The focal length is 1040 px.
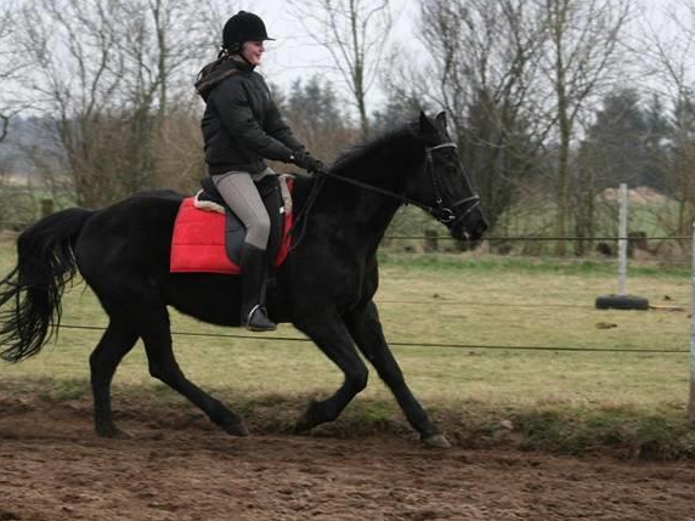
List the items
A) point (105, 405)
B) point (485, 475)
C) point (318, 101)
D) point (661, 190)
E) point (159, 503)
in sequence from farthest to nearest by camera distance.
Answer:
point (318, 101) > point (661, 190) > point (105, 405) > point (485, 475) > point (159, 503)

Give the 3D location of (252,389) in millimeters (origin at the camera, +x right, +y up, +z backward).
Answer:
(-760, -1026, -8246)

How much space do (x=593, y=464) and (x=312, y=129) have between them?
21.0 metres

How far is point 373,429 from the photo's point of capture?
742 cm

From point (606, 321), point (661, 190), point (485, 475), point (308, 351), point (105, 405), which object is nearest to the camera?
point (485, 475)

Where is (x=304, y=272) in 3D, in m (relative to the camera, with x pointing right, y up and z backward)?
(-0.28, -0.08, -6.81)

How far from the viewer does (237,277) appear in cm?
695

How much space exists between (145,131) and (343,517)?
73.2ft

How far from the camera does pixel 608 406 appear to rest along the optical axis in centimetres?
744

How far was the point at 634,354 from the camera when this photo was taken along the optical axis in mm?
11465

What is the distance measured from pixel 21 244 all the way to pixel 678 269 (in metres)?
15.7

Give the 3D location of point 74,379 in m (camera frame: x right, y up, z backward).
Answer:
(-2.27, -0.99, -8.57)

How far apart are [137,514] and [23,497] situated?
0.65m

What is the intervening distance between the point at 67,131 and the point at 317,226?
21.1m

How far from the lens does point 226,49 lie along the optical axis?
6.92m

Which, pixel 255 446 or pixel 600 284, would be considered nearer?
pixel 255 446

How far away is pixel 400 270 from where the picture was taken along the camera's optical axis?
2027 centimetres

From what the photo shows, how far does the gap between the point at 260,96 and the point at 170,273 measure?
4.50 feet

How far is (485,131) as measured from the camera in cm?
2749

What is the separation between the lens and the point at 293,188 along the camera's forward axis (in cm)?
712

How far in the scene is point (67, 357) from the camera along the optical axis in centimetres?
1061

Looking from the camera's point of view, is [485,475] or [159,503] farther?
[485,475]

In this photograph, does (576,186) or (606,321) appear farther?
(576,186)
